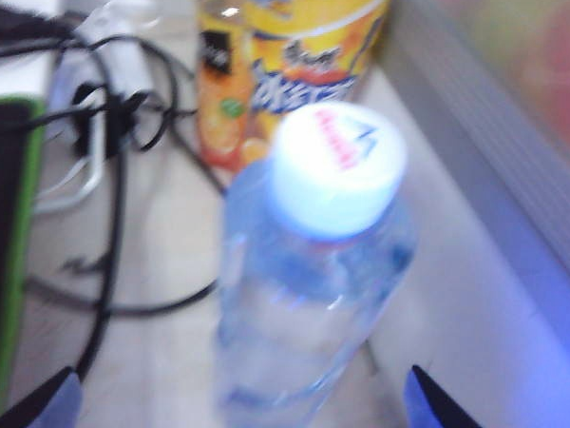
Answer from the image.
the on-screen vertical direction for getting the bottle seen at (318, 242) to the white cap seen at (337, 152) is up
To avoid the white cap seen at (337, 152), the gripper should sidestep left.
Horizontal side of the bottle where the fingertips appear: left
